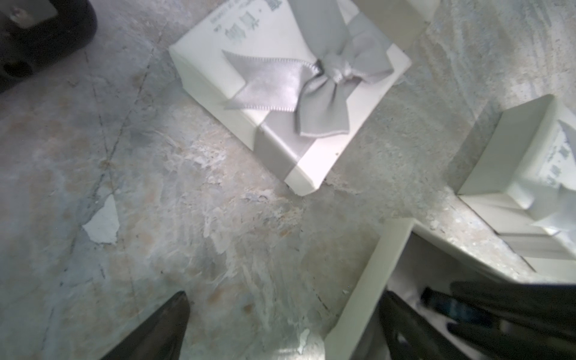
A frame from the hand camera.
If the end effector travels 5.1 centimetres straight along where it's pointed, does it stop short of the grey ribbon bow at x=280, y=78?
No
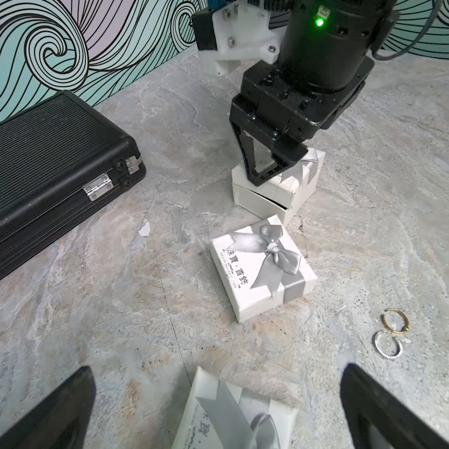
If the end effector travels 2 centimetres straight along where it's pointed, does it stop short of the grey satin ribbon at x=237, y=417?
Yes
